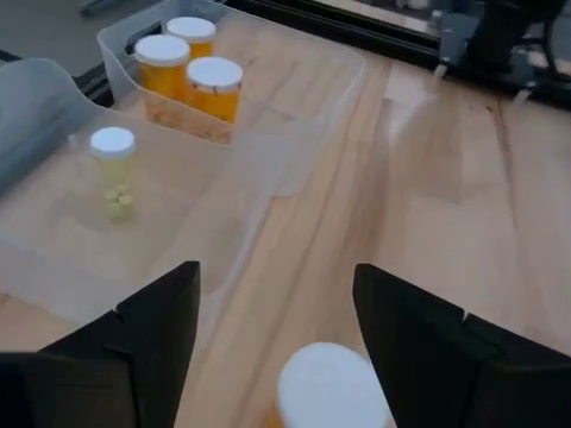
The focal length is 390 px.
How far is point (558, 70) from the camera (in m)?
0.53
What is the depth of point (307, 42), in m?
0.53
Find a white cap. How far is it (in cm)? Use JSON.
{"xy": [163, 51], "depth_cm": 31.5}
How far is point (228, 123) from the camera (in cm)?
30.1
